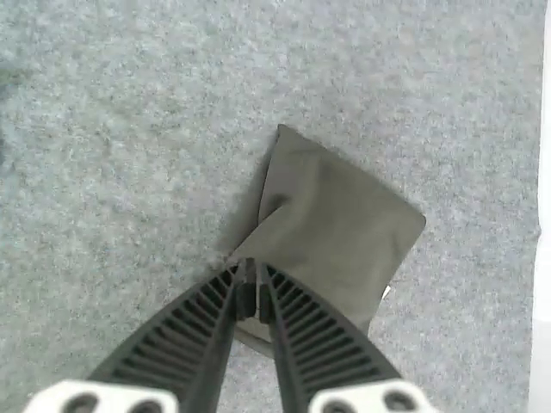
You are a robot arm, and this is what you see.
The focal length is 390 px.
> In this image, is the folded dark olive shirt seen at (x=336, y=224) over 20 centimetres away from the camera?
yes
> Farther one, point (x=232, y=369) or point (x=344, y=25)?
point (x=344, y=25)
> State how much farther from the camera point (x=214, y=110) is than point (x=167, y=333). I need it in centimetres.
~22.9 centimetres
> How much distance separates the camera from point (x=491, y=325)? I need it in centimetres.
~41.8 centimetres
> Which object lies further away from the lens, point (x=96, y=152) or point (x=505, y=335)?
point (x=505, y=335)
